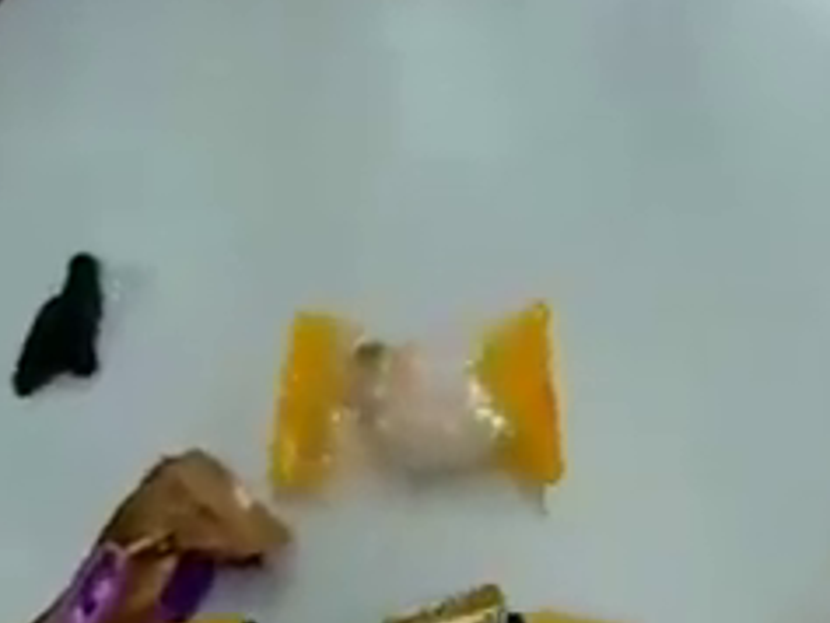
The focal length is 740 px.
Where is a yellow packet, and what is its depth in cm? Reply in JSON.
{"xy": [429, 407], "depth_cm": 17.4}
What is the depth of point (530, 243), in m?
0.24
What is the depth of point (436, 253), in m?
0.23
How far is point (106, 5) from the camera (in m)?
0.42
